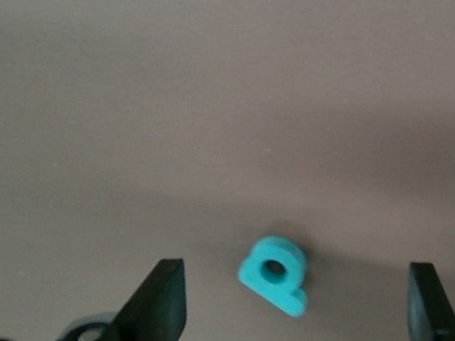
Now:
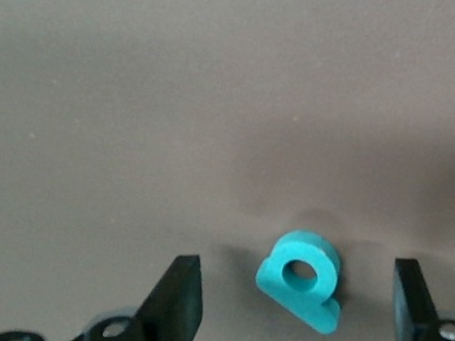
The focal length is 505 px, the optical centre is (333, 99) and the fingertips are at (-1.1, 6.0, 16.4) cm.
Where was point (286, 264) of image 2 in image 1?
[264, 263]
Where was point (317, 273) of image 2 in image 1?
[288, 271]
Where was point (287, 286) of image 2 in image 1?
[264, 279]
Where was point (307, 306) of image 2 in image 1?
[280, 295]
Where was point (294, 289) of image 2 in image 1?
[269, 282]
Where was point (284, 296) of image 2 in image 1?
[260, 287]
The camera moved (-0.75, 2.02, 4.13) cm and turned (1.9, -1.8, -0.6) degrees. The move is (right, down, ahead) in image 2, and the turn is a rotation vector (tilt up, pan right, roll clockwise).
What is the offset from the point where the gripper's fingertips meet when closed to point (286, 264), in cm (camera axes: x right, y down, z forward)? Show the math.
Match in image 1: (264, 263)
Lens distortion: small
With the camera's turn undone = (264, 263) rotated by (-1.9, 1.8, 0.6) degrees = (278, 280)
Parallax in y = 280 - 264 = 16 px
Pixels from centre = 280 - 99 = 181 px
Depth = (focal length · move down - pixels from centre · move ahead) / parallax = (505 · 2.02 - 181 · 4.13) / 16 = (1020.1 - 747.53) / 16 = 272.57 / 16 = 17.0 cm
Right of the camera = (x - centre x) · depth / focal length = (286 - 333) · 17.0 / 505 = -1.6 cm
Down from the camera = (y - centre y) · depth / focal length = (264 - 99) · 17.0 / 505 = 5.6 cm
Offset = (right, down, depth) - fingertips = (-1.6, 5.6, 17.0) - (-1.1, 6.0, 16.4) = (-0.5, -0.4, 0.6) cm
Between the fingers? maybe
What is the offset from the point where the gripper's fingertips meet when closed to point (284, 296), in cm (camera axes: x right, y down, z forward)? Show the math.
Match in image 1: (260, 287)
Lens distortion: small, but the parallax is too slight for a reliable depth
Depth by eye ≈ 16.3 cm
Right of the camera = (x - centre x) · depth / focal length = (284 - 333) · 16.3 / 505 = -1.6 cm
Down from the camera = (y - centre y) · depth / focal length = (296 - 99) · 16.3 / 505 = 6.4 cm
Offset = (right, down, depth) - fingertips = (-1.6, 6.4, 16.3) - (-1.1, 6.0, 16.4) = (-0.5, 0.4, -0.1) cm
Between the fingers? yes
